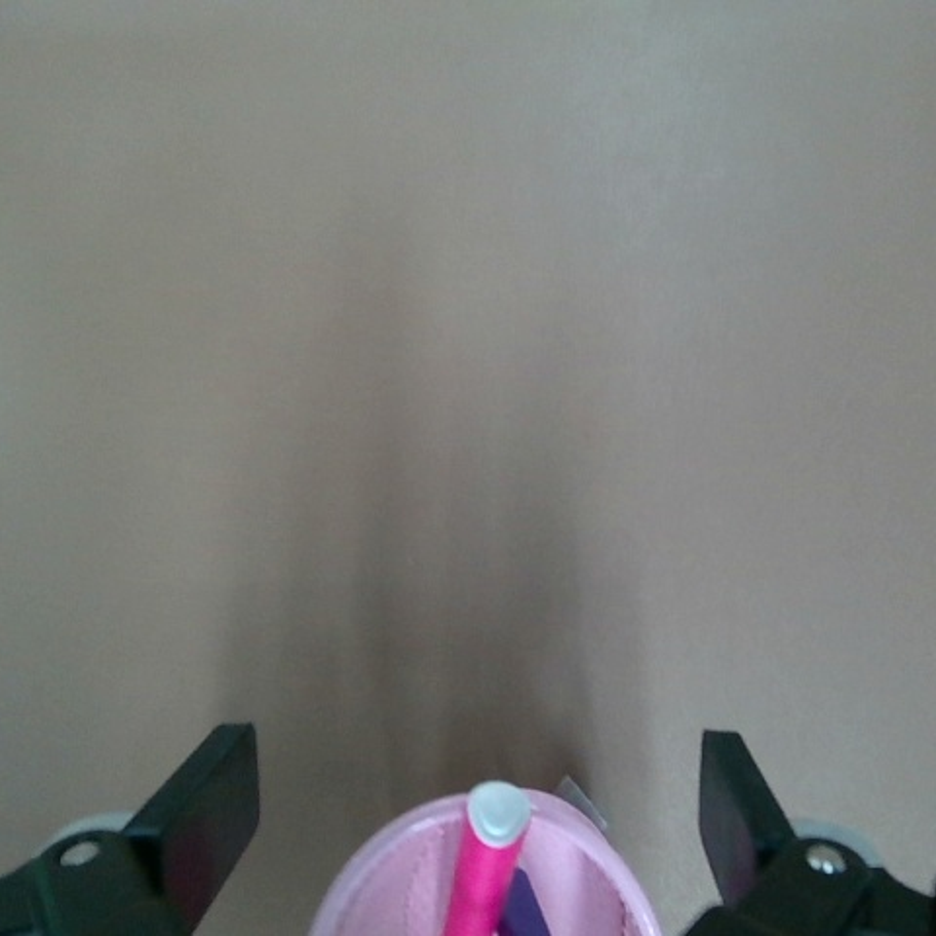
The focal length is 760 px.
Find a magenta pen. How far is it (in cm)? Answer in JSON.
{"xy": [488, 858], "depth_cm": 17.7}
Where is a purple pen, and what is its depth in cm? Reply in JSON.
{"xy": [527, 899], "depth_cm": 19.4}
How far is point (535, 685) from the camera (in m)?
0.30
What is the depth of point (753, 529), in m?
0.31
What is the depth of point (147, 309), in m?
0.36
